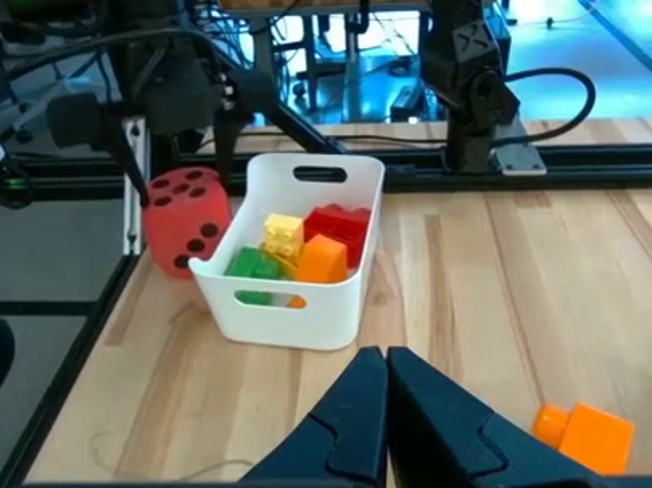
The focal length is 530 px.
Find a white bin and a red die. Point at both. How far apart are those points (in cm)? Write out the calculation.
White bin: at (319, 327), depth ≈ 42.0 cm
Red die: at (187, 215), depth ≈ 46.8 cm
Difference in the image plane ≈ 15.4 cm
Depth difference = 46.8 − 42.0 = 4.8 cm
Straight-line distance = √(difference in the image plane² + depth difference²) = √(15.4² + 4.8²) = 16.1 cm
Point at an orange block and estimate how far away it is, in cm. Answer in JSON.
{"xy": [588, 434], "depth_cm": 33.5}
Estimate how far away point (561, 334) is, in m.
0.442
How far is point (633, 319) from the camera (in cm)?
45.0
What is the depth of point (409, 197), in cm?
60.9
